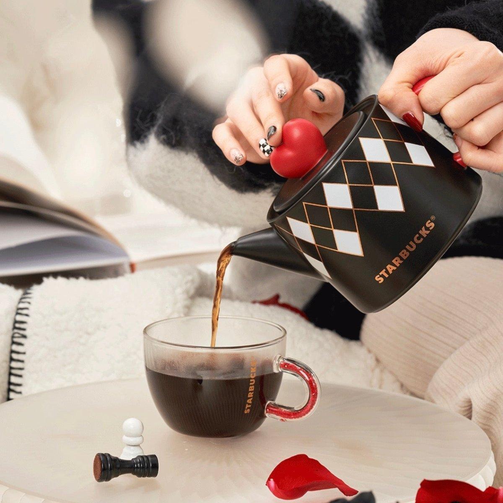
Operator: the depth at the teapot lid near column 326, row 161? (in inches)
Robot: 25.9
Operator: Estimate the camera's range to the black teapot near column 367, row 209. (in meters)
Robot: 0.650
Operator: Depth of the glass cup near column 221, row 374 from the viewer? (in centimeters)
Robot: 67.2
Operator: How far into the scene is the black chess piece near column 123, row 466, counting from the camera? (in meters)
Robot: 0.618
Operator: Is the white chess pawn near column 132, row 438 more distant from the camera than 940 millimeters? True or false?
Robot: False
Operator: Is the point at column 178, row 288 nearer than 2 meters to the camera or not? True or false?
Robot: True
